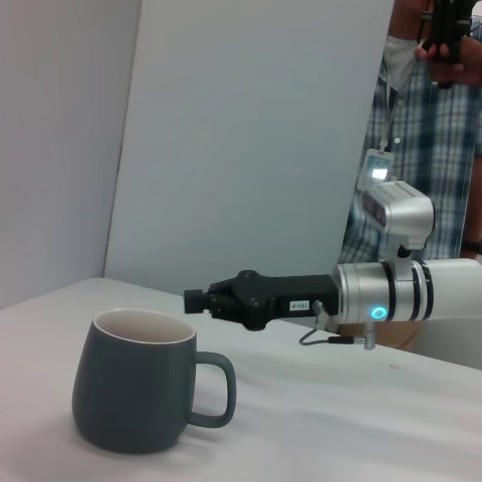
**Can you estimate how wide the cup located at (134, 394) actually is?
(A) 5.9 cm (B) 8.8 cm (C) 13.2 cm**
(C)

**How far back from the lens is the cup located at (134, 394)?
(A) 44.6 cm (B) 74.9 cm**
(A)

